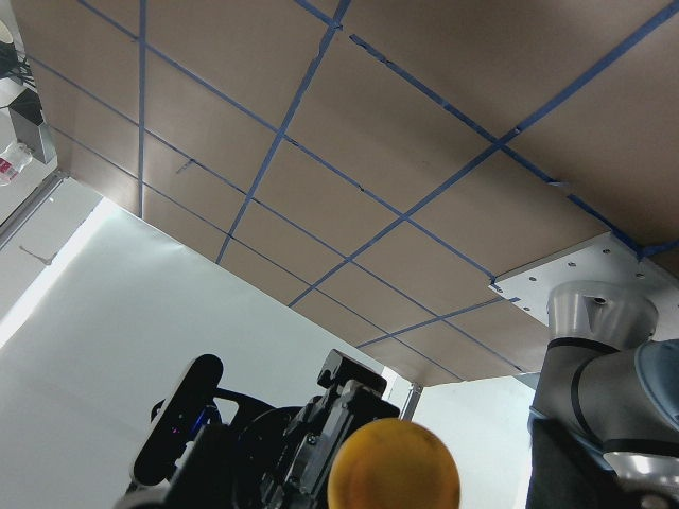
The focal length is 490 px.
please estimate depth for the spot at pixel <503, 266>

0.81 metres

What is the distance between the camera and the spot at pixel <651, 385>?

0.52 metres

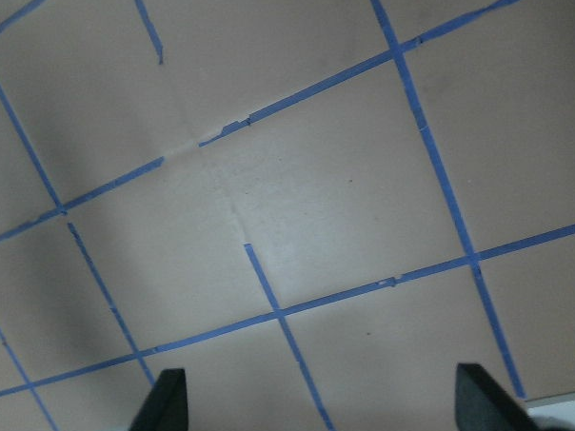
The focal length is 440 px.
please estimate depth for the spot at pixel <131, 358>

0.67 metres

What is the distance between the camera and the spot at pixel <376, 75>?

0.47 metres

